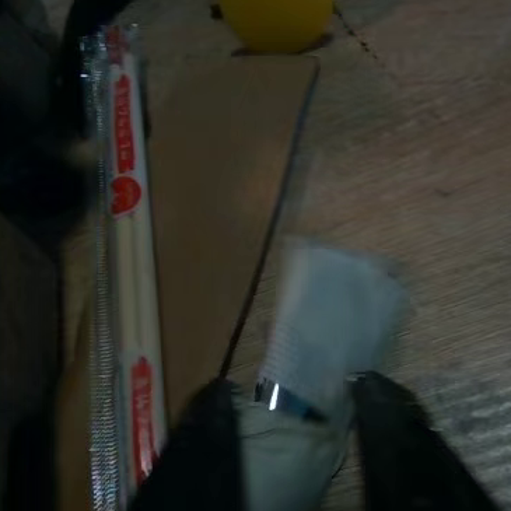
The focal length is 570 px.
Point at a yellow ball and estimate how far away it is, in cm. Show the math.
Pixel: (279, 16)
Edge pixels: (224, 16), (329, 16)
Apparent span = 329 - 224 = 105 px
Real span ≈ 2.9 cm
Distance from the camera = focal length · real span / apparent span = 570 · 2.9 / 105 = 15.7 cm
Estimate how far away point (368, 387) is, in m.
0.116
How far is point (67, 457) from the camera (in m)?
0.128
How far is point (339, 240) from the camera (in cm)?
13.7
